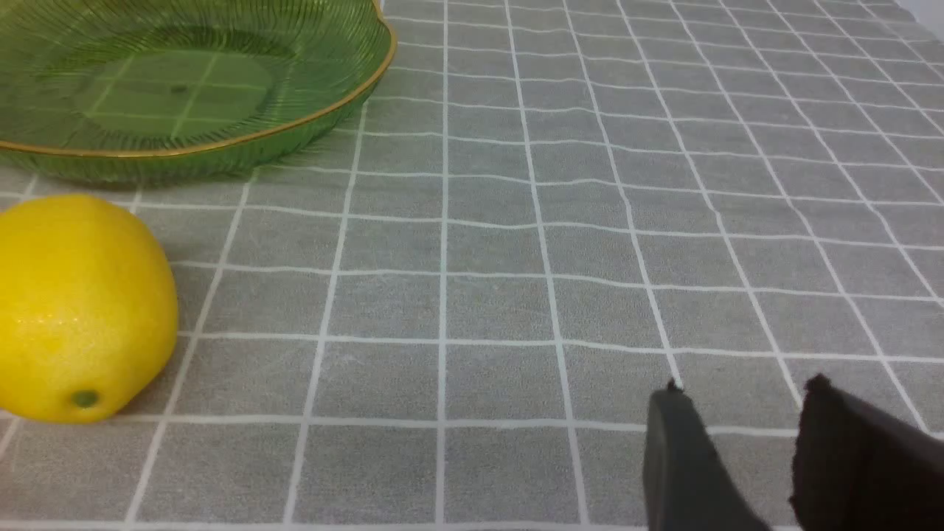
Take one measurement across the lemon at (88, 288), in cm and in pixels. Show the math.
True span ≈ 7.9 cm
Edge pixels: (88, 195), (88, 422)
Apparent span = 422 − 195 = 227 px
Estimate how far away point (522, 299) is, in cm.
29.6
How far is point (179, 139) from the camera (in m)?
0.363
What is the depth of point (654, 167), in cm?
38.0
